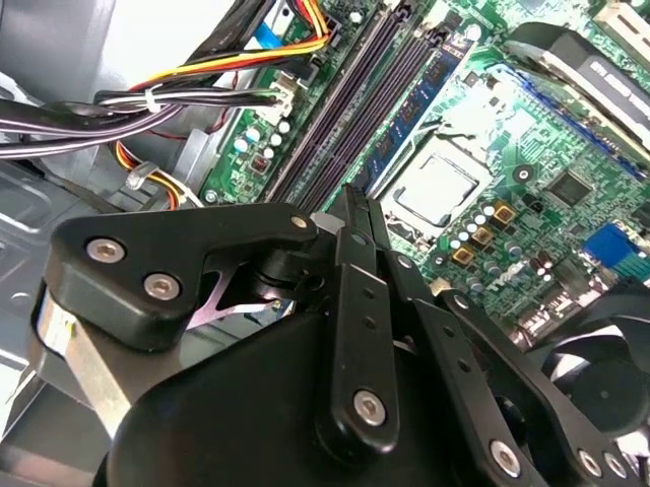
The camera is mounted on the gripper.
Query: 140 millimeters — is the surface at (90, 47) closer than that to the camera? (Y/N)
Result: N
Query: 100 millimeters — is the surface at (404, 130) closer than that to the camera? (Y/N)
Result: N
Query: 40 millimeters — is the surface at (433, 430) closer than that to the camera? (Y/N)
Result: N
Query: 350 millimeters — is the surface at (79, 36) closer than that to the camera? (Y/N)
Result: Y
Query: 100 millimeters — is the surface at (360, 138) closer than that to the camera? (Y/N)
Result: N
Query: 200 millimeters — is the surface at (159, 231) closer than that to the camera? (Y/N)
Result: Y
